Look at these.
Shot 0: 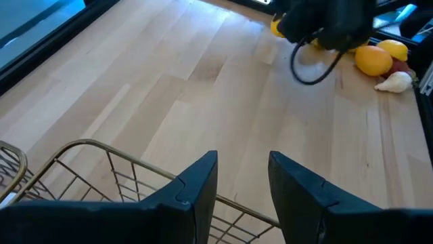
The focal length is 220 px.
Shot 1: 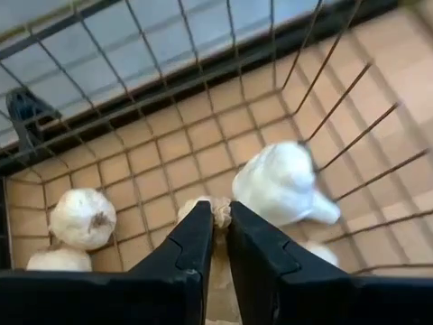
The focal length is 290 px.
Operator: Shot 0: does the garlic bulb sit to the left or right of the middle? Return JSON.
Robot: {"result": "right"}
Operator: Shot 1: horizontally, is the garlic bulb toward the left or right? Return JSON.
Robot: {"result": "left"}
